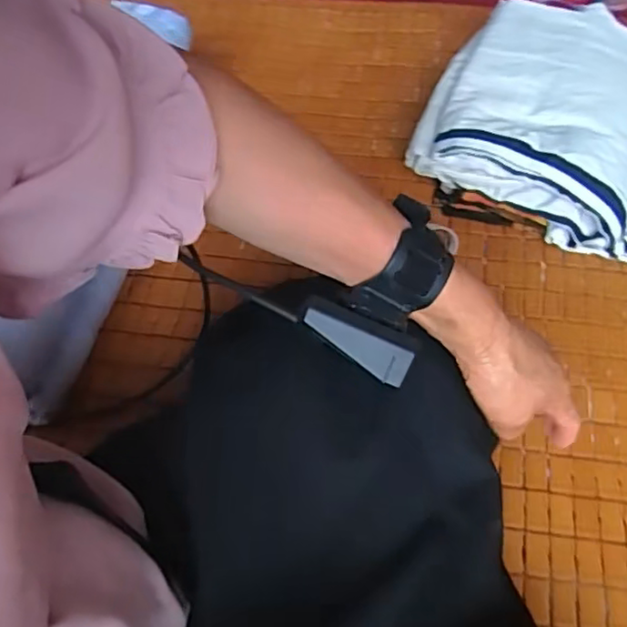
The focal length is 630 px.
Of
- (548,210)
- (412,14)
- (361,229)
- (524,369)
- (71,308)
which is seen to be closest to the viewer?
(361,229)

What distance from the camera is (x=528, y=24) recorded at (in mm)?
701

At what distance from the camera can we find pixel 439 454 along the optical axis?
411 mm

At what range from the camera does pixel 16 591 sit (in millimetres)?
217

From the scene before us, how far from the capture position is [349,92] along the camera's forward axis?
83.0 cm

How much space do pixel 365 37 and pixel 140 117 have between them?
70.7 cm

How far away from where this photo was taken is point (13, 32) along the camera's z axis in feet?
0.68

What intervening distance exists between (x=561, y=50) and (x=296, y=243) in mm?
512

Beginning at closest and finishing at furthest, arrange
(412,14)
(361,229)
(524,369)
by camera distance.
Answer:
(361,229), (524,369), (412,14)

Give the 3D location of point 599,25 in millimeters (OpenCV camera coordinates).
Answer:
(326, -329, 696)

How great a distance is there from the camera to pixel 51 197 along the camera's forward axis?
9.74 inches

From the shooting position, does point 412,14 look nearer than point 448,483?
No

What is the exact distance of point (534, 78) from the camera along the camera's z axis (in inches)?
25.51

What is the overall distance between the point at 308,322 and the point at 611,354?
37.7cm

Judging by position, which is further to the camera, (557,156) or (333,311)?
(557,156)

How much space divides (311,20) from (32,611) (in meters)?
0.88

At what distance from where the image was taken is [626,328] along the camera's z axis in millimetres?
597

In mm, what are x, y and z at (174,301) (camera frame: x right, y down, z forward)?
(-142, -12, 656)

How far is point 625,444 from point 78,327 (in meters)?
0.50

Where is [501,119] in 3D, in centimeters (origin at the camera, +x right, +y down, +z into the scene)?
(19.0, -19.5, 61.9)

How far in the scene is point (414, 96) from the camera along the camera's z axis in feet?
2.65

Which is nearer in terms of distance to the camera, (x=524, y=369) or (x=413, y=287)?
(x=413, y=287)

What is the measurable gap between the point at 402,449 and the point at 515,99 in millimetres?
415
